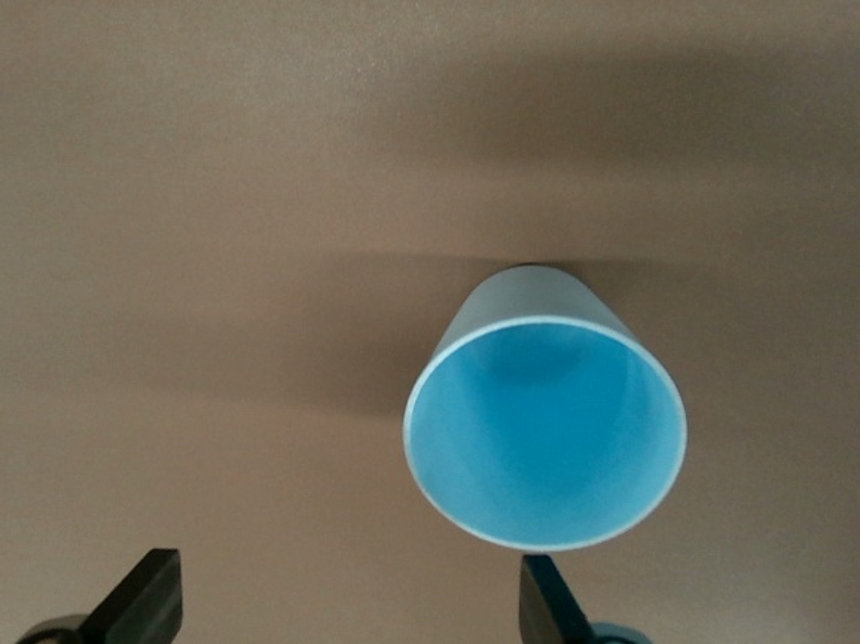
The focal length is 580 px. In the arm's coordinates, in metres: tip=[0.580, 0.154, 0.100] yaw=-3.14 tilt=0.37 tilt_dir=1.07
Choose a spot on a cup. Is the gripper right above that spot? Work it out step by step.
Cup: at (530, 461)
Where the gripper would land: (407, 409)
Error right in the picture: about 0.051 m
Error up in the picture: about 0.007 m (measured in the arm's xy plane; from this camera angle, the point appears below the landing spot)
Picture right, in the arm's axes = (cos(yaw), sin(yaw)) = (cos(-3.14), sin(-3.14)) = (-1.000, -0.002)
Picture up, in the arm's axes = (-sin(yaw), cos(yaw)) = (0.002, -1.000)
Move = error right * picture right + error up * picture up = 0.051 * (-1.000, -0.002) + 0.007 * (0.002, -1.000) = (-0.051, -0.007) m
Target = tip + move = (0.580, 0.154) + (-0.051, -0.007) = (0.529, 0.147) m
Distance to move = sqrt((-0.051)^2 + (-0.007)^2) = 0.051 m
Lined up (within 0.02 m)? 0.051 >= 0.02, so no
